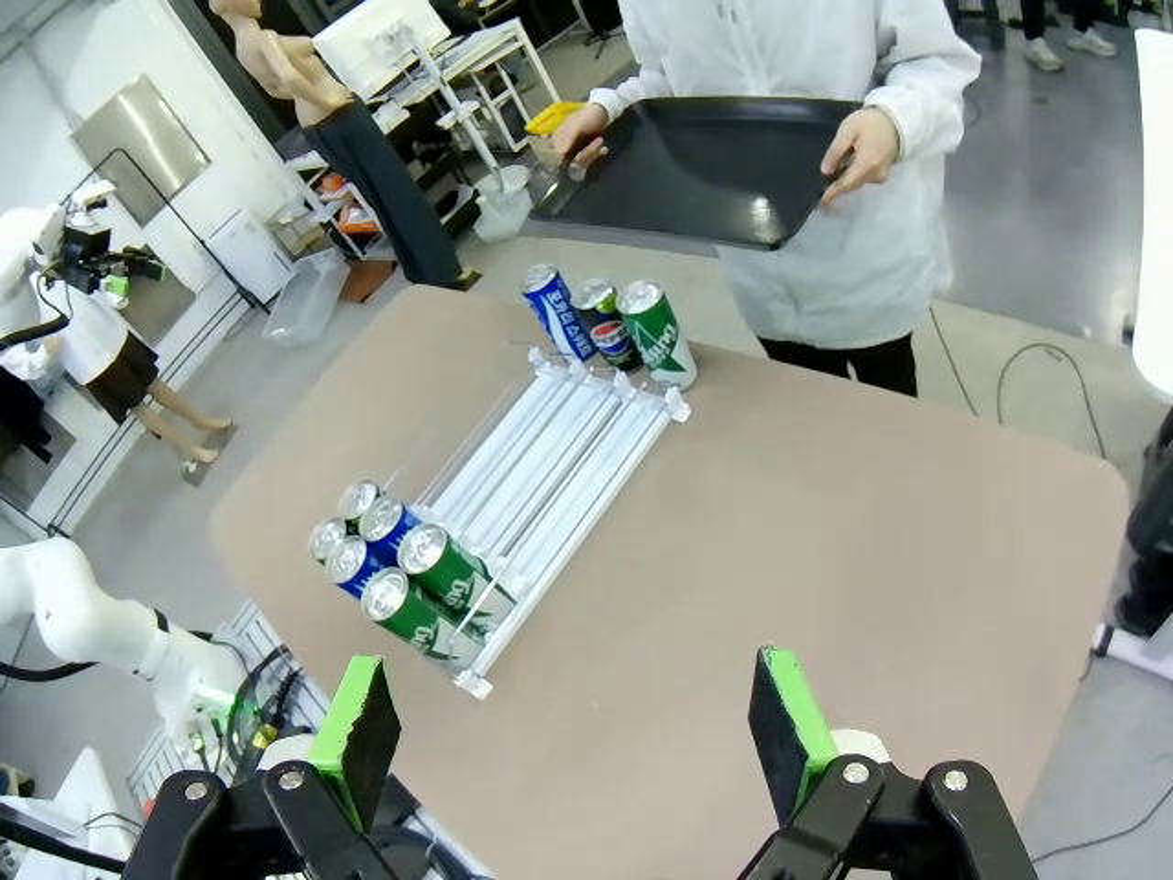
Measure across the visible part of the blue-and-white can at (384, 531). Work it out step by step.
Actual span ~ 5.5 cm
Edges: (372, 553), (400, 503)
Span in pixels = sqrt((400 - 372)**2 + (553 - 503)**2) = 57 px
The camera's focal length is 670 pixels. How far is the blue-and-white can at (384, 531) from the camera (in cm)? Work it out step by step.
Distance from the camera = focal length * actual span / span in pixels = 670 * 5.5 / 57 = 64.6 cm
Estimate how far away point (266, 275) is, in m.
3.73
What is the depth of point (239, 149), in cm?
366.8
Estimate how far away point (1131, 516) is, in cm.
116.0
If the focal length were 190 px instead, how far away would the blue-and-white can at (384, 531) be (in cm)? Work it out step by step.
Distance from the camera = focal length * actual span / span in pixels = 190 * 5.5 / 57 = 18.3 cm
